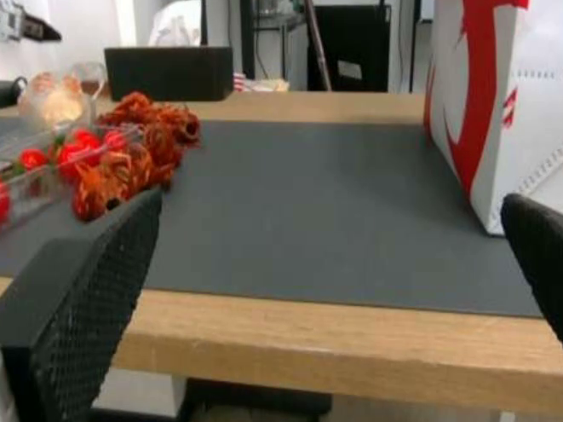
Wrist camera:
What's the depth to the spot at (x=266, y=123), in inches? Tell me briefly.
The depth of the spot at (x=266, y=123) is 25.3 inches.
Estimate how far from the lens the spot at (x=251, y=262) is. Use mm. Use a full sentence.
From where the picture was taken, the spot at (x=251, y=262) is about 304 millimetres away.
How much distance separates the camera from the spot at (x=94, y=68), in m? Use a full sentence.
Measured from the camera, the spot at (x=94, y=68) is 0.870 metres away.
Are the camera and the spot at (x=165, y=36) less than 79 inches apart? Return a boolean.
True
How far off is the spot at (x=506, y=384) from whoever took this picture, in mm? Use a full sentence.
The range from the camera to the spot at (x=506, y=384) is 207 millimetres.
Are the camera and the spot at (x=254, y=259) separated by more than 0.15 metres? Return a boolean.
True
